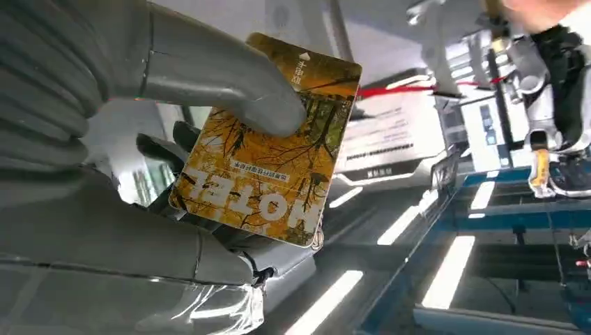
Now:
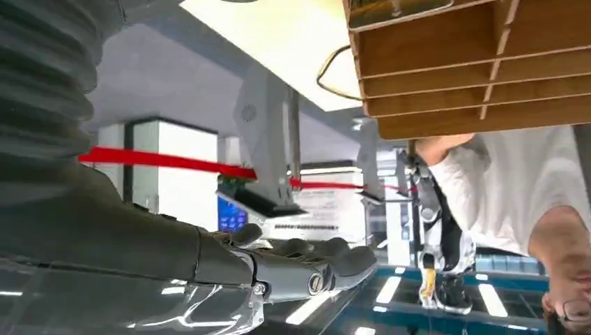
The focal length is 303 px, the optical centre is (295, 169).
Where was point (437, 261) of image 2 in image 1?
[551, 138]
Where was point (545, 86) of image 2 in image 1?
out of view
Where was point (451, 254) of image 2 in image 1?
[569, 127]
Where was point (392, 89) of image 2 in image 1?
out of view
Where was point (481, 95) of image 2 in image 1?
out of view
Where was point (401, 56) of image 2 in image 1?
out of view
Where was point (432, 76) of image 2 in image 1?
out of view
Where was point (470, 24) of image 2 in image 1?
out of view
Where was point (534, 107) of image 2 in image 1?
out of view
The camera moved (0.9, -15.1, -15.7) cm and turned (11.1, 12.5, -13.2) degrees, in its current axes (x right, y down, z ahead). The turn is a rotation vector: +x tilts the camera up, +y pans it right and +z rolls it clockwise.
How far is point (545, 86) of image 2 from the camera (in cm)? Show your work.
In image 1: out of view, so can't triangulate
Depth by eye ≈ 24.6 cm
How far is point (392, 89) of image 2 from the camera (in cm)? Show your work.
In image 1: out of view, so can't triangulate
Depth by eye ≈ 26.6 cm
